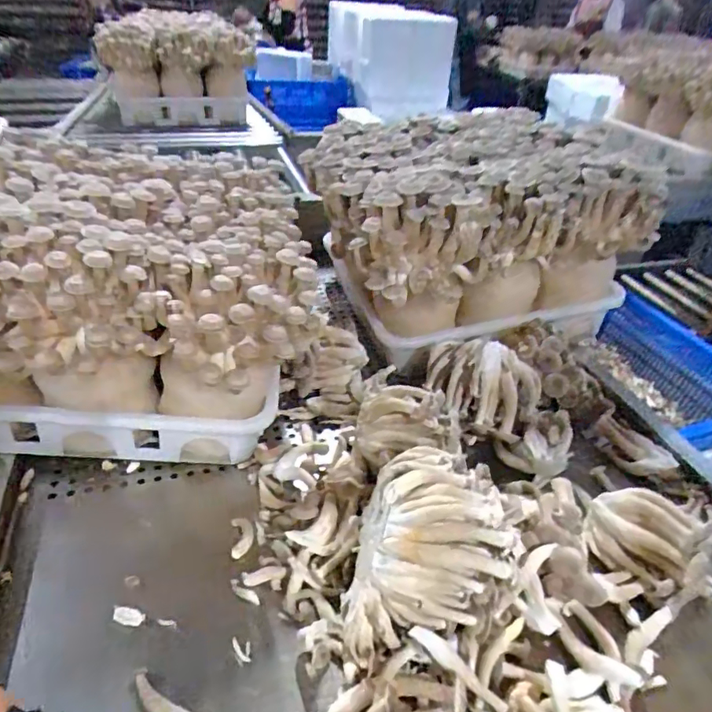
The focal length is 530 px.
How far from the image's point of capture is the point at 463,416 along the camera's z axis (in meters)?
0.73

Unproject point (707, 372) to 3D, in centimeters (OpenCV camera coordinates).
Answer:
(87.5, 4.0, 130.7)

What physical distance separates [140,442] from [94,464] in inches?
2.54

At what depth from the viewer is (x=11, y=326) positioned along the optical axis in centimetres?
52.4

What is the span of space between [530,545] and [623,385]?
3.581ft

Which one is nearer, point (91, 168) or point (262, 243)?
point (262, 243)

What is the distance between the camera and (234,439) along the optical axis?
660 millimetres

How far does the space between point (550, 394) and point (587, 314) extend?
8.88 inches

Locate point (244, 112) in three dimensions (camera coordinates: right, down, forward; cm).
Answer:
(-40.3, -88.2, 190.6)

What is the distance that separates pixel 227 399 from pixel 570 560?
0.42 m

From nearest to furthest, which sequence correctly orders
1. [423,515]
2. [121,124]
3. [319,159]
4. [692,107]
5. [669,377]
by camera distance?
[423,515] → [319,159] → [669,377] → [692,107] → [121,124]

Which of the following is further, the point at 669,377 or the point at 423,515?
the point at 669,377

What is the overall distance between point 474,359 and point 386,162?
0.34 meters

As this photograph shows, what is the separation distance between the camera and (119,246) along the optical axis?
54.0cm

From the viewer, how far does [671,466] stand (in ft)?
2.26

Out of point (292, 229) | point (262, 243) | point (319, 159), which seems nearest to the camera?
point (262, 243)

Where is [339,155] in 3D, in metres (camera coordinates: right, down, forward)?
(-0.027, -0.333, 0.870)

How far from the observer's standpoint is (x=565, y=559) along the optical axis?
0.52 m

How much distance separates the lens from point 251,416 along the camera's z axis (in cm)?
65.6

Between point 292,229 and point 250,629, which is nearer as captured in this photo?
point 250,629

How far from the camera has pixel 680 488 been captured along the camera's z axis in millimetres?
719

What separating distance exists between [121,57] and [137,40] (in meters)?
0.12

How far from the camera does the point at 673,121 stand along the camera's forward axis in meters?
1.68
